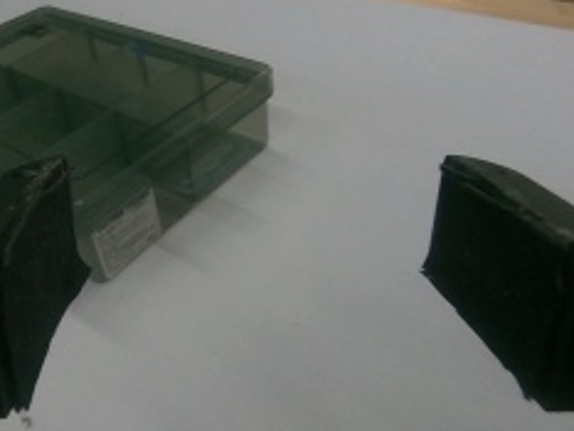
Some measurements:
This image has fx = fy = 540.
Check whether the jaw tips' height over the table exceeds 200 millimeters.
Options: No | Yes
No
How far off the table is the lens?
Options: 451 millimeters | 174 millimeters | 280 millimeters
174 millimeters
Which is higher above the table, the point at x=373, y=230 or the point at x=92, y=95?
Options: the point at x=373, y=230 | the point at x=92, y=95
the point at x=92, y=95
